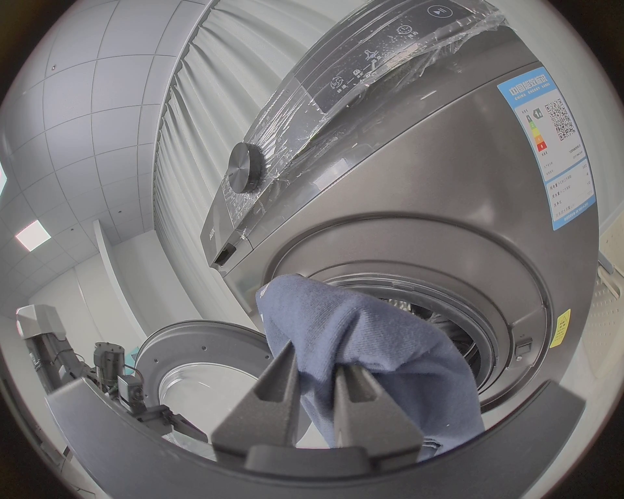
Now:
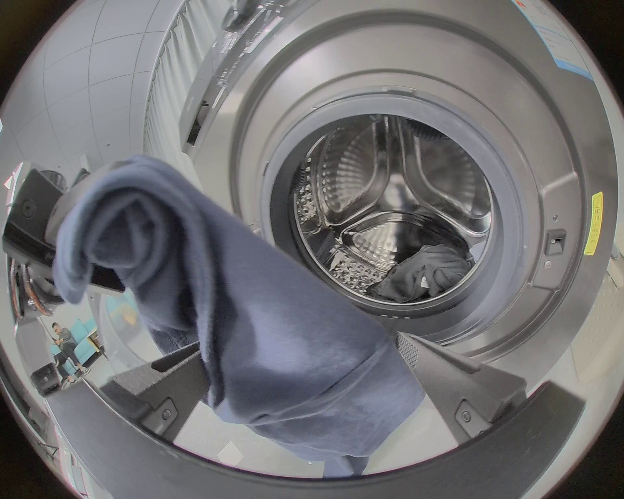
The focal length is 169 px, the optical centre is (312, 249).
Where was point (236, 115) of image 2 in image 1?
[266, 266]
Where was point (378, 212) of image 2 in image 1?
hidden
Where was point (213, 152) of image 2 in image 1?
[245, 280]
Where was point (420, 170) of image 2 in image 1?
hidden
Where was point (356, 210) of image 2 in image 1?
hidden
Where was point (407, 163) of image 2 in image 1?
hidden
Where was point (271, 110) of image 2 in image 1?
[298, 269]
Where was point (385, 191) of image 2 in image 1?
hidden
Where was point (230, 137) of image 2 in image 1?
[263, 278]
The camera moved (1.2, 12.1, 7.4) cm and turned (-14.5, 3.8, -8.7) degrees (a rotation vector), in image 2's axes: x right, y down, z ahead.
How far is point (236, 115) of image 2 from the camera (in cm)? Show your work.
Match in image 1: (266, 266)
Lens distortion: too large to triangulate
Estimated depth ≈ 16.7 cm
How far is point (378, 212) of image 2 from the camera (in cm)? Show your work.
Match in image 1: hidden, so can't triangulate
Estimated depth ≈ 43.6 cm
